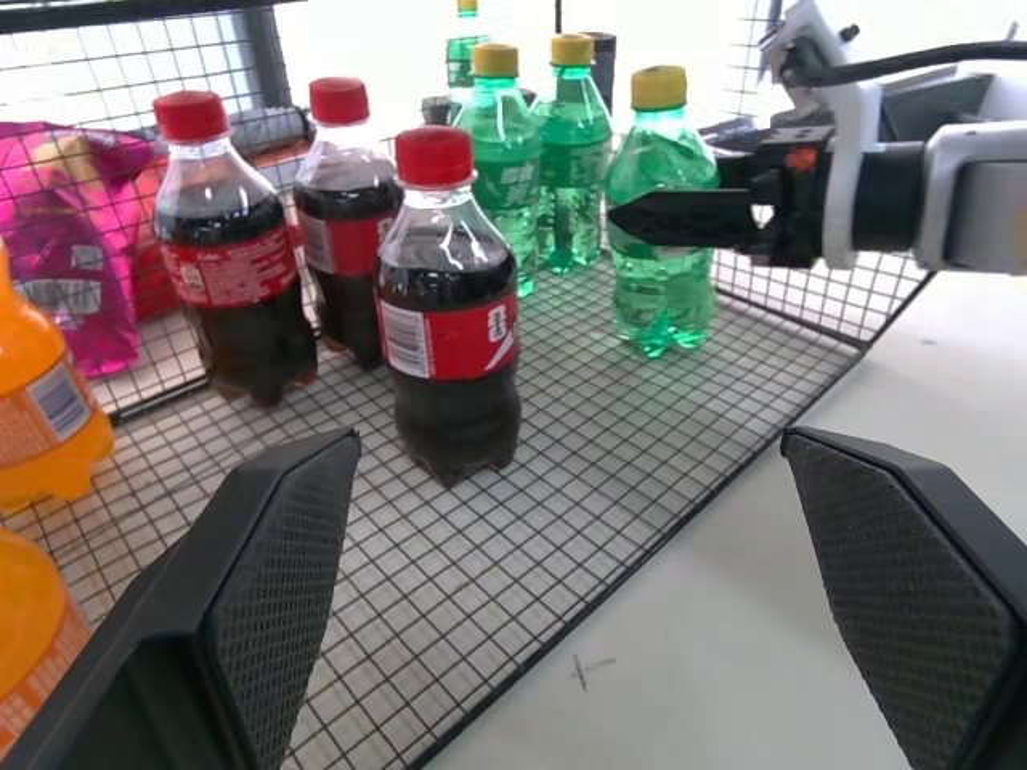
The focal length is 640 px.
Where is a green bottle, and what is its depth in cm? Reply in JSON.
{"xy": [572, 119], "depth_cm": 41.8}
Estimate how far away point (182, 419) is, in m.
0.350
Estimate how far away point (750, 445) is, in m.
0.327
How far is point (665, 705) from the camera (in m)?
0.220
